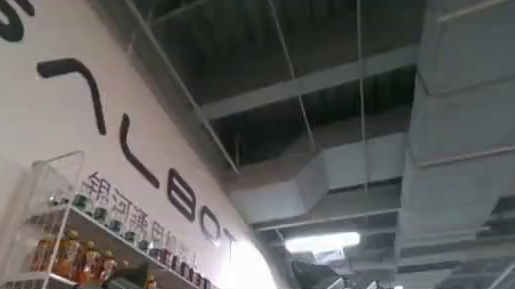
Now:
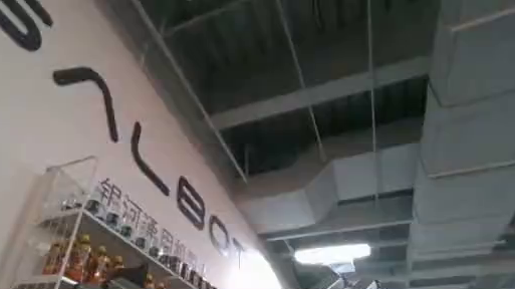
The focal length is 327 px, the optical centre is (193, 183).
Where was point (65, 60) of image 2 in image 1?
[50, 52]
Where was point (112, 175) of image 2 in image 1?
[101, 168]
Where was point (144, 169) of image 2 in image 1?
[133, 161]
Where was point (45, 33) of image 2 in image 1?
[27, 24]
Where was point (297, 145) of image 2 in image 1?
[287, 134]
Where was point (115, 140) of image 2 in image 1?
[103, 133]
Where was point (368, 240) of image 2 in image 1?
[357, 228]
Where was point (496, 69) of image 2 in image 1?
[482, 59]
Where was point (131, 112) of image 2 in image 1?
[118, 104]
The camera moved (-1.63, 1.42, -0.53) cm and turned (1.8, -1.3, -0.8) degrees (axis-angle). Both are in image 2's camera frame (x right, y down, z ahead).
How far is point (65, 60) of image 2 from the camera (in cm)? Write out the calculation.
In image 1: (50, 52)
Lens distortion: small
Corrected for the turn = (50, 52) rotated by (-1.8, 1.3, 0.8) degrees = (62, 63)
Shift in x = 62 − 65 = -3 px, too small to triangulate
Depth by eye ≈ 148.0 cm
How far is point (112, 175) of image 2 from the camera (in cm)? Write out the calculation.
In image 1: (101, 168)
Lens distortion: small
Corrected for the turn = (101, 168) rotated by (-1.8, 1.3, 0.8) degrees = (109, 177)
Shift in x = 109 − 112 = -3 px, too small to triangulate
Depth by eye ≈ 155.2 cm
